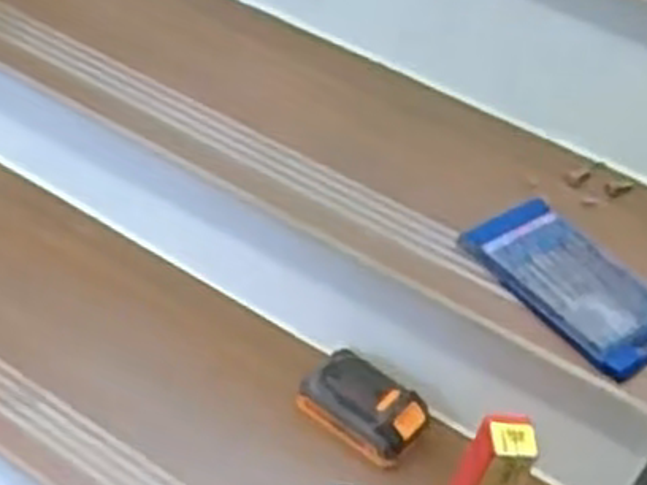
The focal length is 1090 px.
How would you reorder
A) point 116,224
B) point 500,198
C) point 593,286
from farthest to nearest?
point 116,224
point 500,198
point 593,286

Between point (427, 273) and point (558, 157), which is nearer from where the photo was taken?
point (427, 273)

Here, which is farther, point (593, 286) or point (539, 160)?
point (539, 160)

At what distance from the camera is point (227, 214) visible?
1052mm

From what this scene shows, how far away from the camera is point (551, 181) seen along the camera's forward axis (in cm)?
108.4

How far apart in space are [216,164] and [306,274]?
0.456ft

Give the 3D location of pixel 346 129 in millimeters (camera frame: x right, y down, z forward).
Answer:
(23, -118, 1149)

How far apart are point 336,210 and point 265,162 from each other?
8.7 cm

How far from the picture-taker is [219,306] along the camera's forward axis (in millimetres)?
1148

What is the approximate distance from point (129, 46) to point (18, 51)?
0.19 meters

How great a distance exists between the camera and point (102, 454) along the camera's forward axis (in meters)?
1.01

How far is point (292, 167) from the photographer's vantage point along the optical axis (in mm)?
1045

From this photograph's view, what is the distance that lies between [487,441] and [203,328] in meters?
0.35

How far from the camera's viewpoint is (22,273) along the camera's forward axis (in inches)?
44.75

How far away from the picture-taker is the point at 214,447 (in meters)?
1.02

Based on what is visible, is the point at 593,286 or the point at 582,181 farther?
the point at 582,181

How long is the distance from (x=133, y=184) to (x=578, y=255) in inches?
17.45

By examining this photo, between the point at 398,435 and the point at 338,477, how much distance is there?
71 millimetres

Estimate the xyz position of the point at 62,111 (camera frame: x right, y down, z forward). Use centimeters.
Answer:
(-26.9, -13.5, 110.9)

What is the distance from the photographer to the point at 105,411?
40.83 inches

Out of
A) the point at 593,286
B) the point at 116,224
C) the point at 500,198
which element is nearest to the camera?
the point at 593,286

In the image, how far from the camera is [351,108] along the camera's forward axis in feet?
3.81

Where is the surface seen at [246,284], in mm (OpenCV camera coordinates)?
(-79, 43, 1124)
